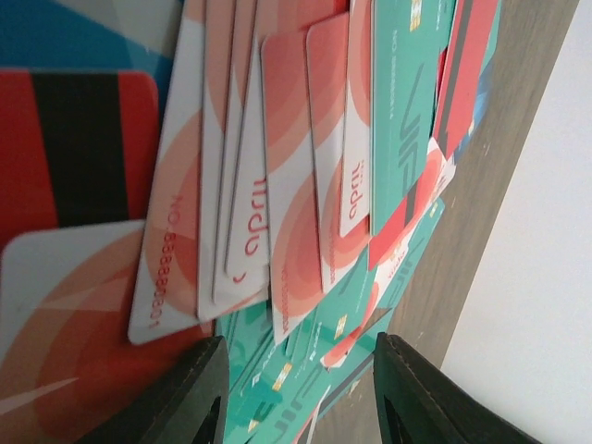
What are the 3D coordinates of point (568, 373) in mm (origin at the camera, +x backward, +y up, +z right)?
(-676, -279, 507)

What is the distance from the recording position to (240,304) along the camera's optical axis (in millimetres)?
91

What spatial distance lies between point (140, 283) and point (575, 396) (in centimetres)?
90.0

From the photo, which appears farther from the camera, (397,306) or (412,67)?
(397,306)

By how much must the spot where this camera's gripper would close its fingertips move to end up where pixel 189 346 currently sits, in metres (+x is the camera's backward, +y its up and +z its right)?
(0.009, 0.006, -0.027)

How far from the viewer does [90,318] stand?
0.213ft

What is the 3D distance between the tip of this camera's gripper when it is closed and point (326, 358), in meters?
0.102

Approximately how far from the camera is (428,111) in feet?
0.516

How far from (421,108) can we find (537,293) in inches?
24.78

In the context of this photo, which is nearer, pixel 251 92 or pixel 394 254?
pixel 251 92

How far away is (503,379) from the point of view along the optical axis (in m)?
0.796

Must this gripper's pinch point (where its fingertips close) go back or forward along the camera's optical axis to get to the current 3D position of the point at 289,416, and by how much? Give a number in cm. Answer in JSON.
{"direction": "forward", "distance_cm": 8.1}

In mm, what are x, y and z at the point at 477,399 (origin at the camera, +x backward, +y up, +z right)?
(-889, -431, 441)

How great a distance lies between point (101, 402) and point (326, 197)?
74 mm

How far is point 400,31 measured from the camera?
10.8 cm

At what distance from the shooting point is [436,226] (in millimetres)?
282

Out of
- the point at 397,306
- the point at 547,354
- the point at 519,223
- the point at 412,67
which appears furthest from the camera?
the point at 547,354

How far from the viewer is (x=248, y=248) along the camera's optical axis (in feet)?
0.283

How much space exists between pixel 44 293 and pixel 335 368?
185mm

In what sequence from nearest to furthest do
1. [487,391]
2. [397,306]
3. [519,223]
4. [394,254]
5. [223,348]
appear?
[223,348] < [394,254] < [397,306] < [519,223] < [487,391]

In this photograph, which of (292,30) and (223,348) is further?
(223,348)

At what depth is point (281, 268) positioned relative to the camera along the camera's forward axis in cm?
10.0

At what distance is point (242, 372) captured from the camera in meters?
0.111

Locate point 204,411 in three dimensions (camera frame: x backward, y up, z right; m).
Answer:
(-0.078, -0.040, -0.021)

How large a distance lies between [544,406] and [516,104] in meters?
0.715

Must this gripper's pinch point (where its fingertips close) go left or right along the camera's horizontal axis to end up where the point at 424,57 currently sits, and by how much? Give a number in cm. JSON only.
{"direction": "right", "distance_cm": 4.4}

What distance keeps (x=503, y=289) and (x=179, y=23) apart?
749 mm
